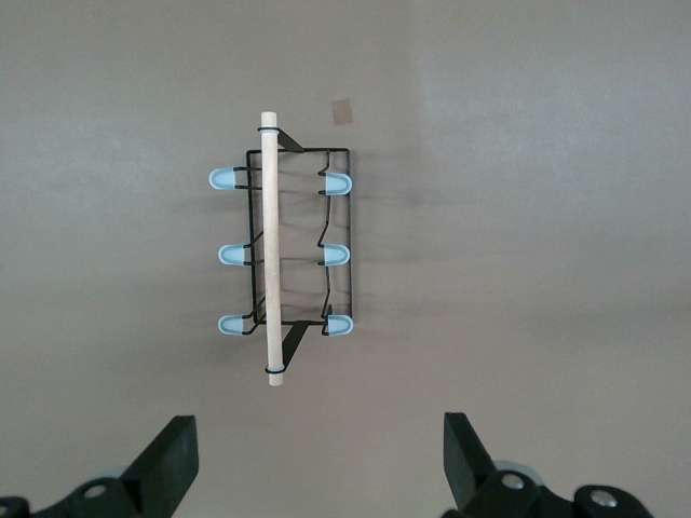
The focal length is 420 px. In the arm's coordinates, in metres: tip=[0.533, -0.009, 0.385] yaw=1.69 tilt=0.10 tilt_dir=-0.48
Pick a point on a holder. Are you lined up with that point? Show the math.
Holder: pixel (292, 254)
Going straight down, the gripper lands at: (357, 260)
Gap right in the image ≈ -0.087 m
Gap up in the image ≈ 0.009 m
Image right, in the arm's axes = (cos(yaw), sin(yaw)) = (cos(1.69), sin(1.69)) = (-0.119, 0.993)
Image up, in the arm's axes = (-sin(yaw), cos(yaw)) = (-0.993, -0.119)
Move = gap right * image right + gap up * image up = -0.087 * (-0.119, 0.993) + 0.009 * (-0.993, -0.119) = (0.001, -0.087) m
New position = tip + move = (0.533, -0.009) + (0.001, -0.087) = (0.534, -0.096) m
Distance to move = sqrt(0.001^2 + (-0.087)^2) = 0.087 m
Lined up (within 0.02 m)? 0.087 >= 0.02, so no
